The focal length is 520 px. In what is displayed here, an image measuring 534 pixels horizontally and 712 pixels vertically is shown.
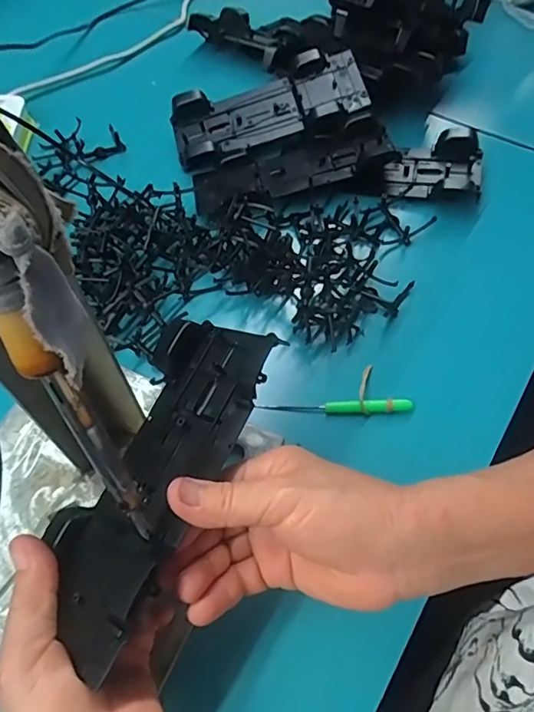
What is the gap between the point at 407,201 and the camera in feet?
1.636

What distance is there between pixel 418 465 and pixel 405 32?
0.481m

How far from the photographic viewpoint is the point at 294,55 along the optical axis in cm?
51.7

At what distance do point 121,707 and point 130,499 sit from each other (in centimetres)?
9.4

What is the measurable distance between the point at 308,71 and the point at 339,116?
68mm

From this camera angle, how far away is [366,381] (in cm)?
39.5

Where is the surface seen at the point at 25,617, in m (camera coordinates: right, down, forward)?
(-0.114, 0.124, 0.248)

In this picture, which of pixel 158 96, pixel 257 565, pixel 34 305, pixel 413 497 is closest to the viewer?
pixel 34 305

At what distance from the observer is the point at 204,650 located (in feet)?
1.059

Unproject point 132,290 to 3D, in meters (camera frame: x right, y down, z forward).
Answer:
(-0.108, -0.052, 0.419)

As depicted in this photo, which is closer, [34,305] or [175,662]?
[34,305]

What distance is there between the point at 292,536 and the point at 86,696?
0.115 meters

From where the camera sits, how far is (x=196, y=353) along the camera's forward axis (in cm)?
33.0

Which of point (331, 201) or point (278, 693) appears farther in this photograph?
point (331, 201)

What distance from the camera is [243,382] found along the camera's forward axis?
0.939 feet

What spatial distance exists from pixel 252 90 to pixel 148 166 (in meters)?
0.133

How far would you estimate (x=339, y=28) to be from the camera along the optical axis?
521mm

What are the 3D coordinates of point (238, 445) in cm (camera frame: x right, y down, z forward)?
(-2.0, 6.4, 37.4)

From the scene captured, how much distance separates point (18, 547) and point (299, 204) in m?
0.355

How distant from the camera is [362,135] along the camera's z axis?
1.637ft

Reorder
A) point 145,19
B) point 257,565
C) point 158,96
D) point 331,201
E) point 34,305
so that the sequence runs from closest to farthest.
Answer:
point 34,305
point 257,565
point 331,201
point 158,96
point 145,19

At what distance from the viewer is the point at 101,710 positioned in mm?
235

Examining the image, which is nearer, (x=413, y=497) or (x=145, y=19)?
(x=413, y=497)
